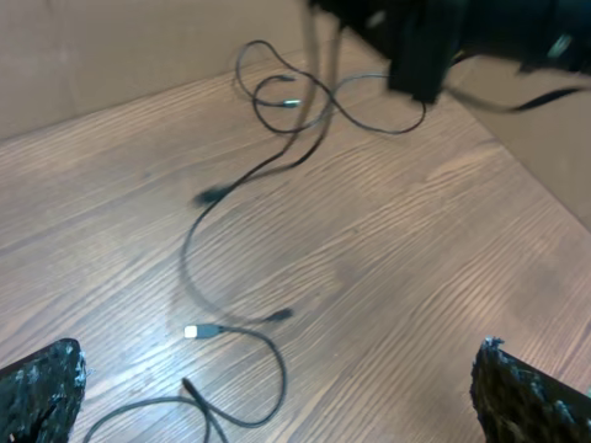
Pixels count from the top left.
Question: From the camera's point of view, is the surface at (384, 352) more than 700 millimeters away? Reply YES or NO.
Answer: NO

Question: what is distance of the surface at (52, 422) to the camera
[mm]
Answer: That's 81 millimeters.

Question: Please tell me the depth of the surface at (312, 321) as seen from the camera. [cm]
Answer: I'd estimate 56.4 centimeters.

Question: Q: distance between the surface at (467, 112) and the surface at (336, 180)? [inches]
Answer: About 16.6 inches.

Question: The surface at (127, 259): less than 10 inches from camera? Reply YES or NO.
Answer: NO

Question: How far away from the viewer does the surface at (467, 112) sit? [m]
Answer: The surface at (467, 112) sits about 0.919 meters away.

